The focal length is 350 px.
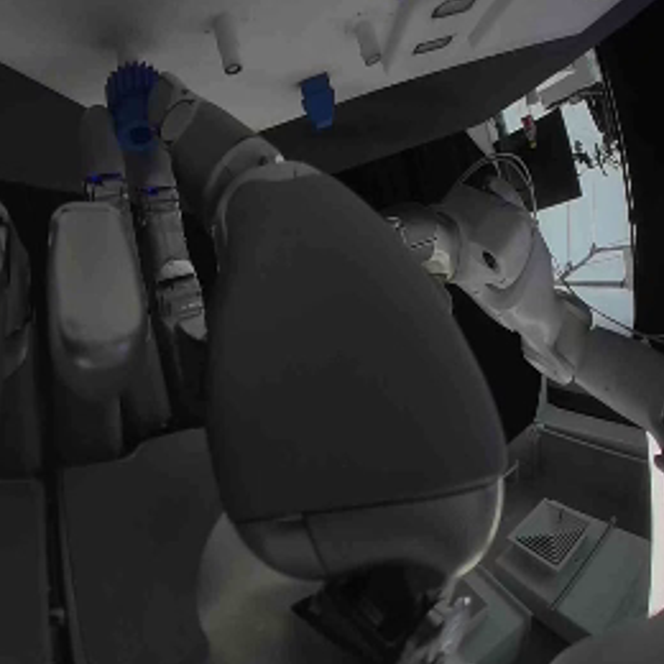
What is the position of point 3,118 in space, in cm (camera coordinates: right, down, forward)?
(-13.9, -6.7, 8.7)

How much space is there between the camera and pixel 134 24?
8.0 cm

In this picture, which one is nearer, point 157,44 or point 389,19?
point 157,44

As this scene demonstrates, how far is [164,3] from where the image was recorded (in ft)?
0.26

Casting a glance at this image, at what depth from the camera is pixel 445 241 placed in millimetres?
336

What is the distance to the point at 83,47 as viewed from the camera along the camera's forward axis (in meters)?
0.08

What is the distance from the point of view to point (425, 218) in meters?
0.32

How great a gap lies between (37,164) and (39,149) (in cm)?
2.1

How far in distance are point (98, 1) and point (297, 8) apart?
0.08 m

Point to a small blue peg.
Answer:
(134, 93)

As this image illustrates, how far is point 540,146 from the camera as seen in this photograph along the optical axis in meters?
1.44

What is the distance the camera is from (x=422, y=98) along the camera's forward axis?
0.32 meters

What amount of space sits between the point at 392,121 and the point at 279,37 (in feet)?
0.88

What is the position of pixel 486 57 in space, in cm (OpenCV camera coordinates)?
(14.5, -17.3, 24.7)

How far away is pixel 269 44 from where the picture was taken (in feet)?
0.43

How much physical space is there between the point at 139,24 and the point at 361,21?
10.6 cm
